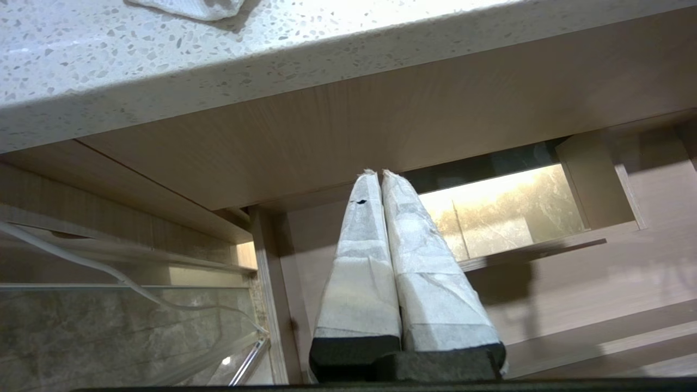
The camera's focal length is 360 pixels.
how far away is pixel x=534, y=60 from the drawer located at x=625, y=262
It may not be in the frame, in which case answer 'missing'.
around 64.8 cm
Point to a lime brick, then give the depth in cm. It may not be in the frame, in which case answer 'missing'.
missing
